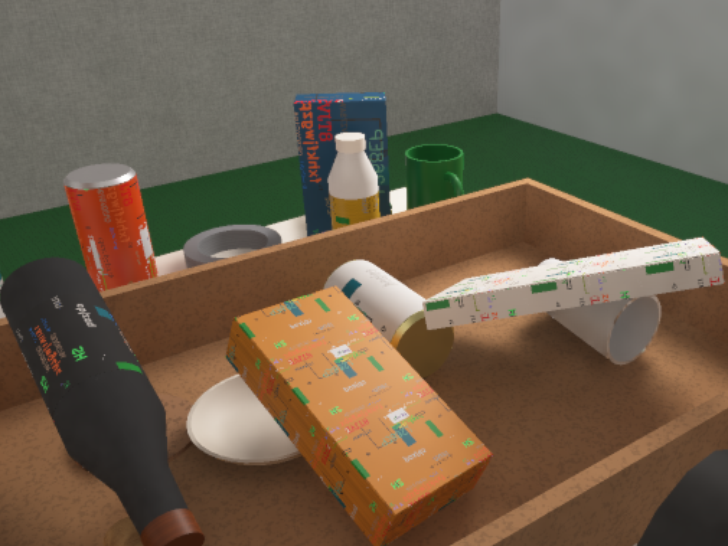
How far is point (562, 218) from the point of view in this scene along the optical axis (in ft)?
2.56

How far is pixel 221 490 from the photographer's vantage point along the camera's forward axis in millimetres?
510

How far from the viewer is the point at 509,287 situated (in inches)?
20.52

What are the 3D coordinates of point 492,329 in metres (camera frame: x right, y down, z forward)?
(0.120, 0.052, 0.678)

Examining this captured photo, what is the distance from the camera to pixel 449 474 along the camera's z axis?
0.45m

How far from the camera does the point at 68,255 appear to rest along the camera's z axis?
264.4cm

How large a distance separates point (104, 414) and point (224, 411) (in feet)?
0.46

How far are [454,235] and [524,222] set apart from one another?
3.94 inches

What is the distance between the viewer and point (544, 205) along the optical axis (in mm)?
802

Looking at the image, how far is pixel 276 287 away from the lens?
0.70 meters

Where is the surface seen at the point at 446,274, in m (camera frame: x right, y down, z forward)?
(0.088, 0.001, 0.785)

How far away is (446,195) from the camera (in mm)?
850

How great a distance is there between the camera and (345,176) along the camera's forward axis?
0.76 m

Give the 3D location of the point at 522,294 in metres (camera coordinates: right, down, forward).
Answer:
(0.113, 0.015, 0.517)

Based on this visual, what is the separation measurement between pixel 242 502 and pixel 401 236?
341mm
